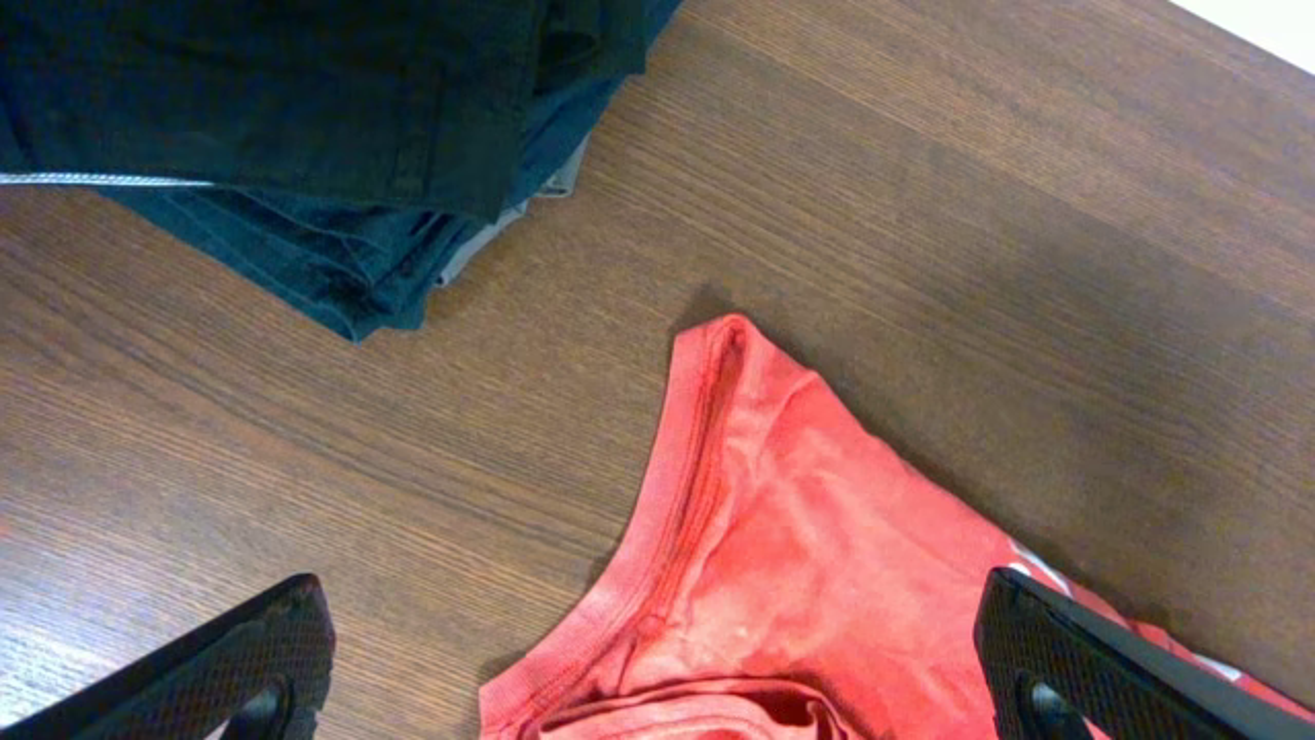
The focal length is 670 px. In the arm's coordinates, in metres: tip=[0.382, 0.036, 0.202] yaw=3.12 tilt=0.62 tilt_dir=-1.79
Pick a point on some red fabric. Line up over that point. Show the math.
Red fabric: pixel (769, 623)
Spot straight below the gripper: (591, 516)
Gap right in the picture ≈ 0.081 m
Gap up in the picture ≈ -0.047 m
Picture right, in the arm's axes = (cos(yaw), sin(yaw)) = (cos(3.12), sin(3.12)) = (-1.000, 0.022)
Picture up, in the arm's axes = (-sin(yaw), cos(yaw)) = (-0.022, -1.000)
Move = gap right * picture right + gap up * picture up = 0.081 * (-1.000, 0.022) + (-0.047) * (-0.022, -1.000) = (-0.080, 0.049) m
New position = tip + move = (0.382, 0.036) + (-0.080, 0.049) = (0.302, 0.085) m
Distance to move = sqrt((-0.080)^2 + 0.049^2) = 0.094 m
Lined up before the move (within 0.02 m)? 0.094 >= 0.02, so no
